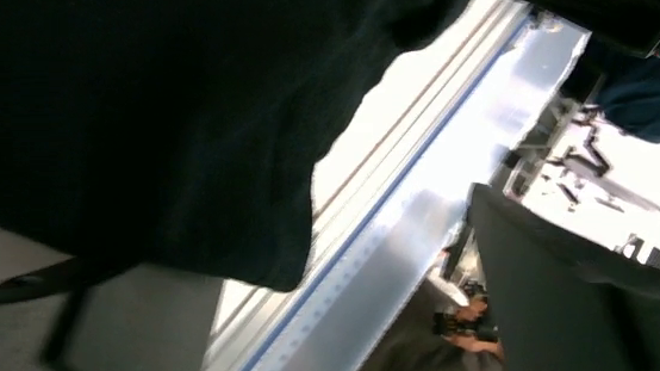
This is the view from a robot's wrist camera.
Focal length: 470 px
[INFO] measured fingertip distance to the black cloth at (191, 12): 8.2 cm.
